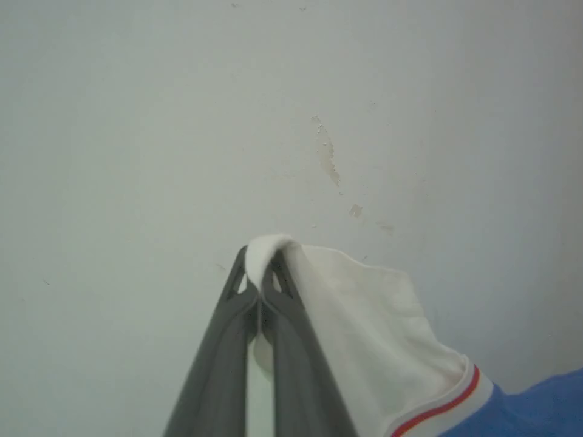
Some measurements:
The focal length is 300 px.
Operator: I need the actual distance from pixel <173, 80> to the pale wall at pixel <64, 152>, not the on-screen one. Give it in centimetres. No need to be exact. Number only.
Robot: 15
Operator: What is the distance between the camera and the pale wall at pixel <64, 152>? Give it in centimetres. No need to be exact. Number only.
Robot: 31
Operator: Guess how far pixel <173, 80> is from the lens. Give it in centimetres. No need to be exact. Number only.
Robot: 32
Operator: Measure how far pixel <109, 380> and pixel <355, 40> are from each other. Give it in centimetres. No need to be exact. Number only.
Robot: 47
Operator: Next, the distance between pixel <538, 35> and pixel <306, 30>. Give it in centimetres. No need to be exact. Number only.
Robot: 28
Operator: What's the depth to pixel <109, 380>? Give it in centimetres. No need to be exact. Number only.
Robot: 33
